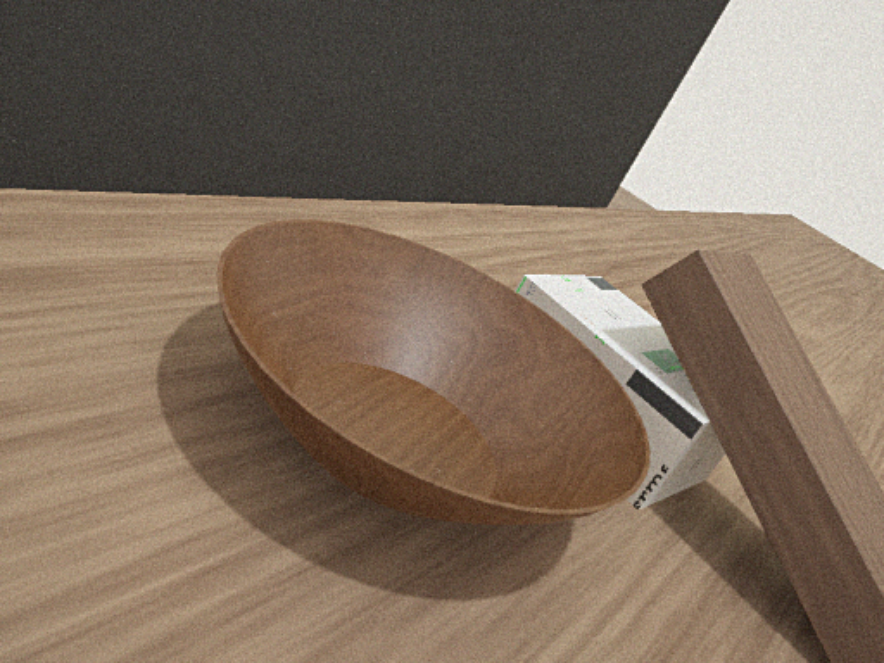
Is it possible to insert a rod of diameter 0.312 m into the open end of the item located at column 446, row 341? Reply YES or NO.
NO
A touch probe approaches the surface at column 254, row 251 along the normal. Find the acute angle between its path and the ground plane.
~32°
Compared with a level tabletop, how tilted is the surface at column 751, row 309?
~26°
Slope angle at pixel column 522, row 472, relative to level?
~43°
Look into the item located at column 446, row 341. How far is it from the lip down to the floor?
~0.043 m
